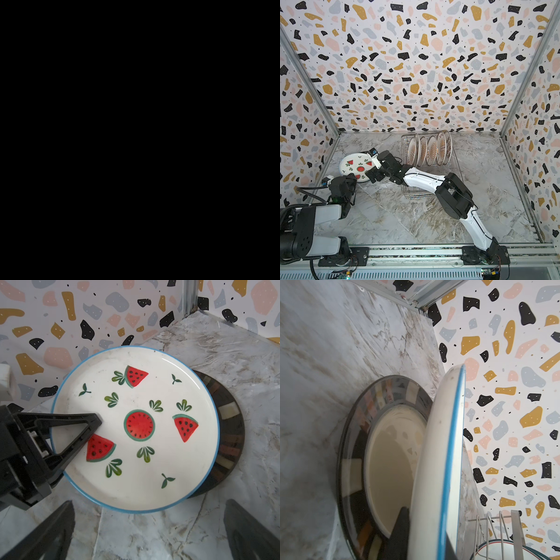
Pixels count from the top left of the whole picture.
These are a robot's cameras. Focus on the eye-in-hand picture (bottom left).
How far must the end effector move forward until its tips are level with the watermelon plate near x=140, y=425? 119mm
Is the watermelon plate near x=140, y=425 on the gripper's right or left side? Left
